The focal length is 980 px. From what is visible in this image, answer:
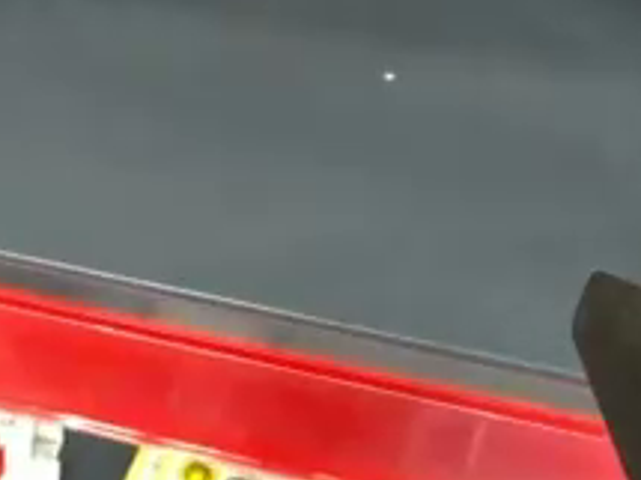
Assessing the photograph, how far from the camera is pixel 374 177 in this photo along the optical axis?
0.321m

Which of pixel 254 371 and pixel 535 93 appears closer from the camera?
pixel 254 371

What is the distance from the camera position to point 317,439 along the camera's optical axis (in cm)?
27.6

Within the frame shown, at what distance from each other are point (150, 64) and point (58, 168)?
6.3 centimetres

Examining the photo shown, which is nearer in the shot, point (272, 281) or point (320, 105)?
point (272, 281)

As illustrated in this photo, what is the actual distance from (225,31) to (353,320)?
139 millimetres

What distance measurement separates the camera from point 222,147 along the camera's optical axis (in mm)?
322

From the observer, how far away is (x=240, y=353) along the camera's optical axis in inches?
10.67

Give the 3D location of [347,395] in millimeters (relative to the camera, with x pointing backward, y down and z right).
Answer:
(-271, 43, 6)

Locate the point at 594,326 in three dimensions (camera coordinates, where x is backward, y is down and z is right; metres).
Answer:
(-0.132, 0.011, 0.033)

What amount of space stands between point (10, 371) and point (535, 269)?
155mm

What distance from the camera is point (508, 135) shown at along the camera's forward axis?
344 millimetres

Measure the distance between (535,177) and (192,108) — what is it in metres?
0.111

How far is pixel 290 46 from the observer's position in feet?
1.196

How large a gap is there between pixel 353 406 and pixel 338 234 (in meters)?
0.055

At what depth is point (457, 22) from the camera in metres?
0.387

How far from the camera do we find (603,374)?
5.11 inches

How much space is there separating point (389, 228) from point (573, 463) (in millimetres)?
84

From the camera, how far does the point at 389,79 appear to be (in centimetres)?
35.8

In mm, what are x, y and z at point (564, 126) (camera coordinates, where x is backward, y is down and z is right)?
(-351, -36, 77)
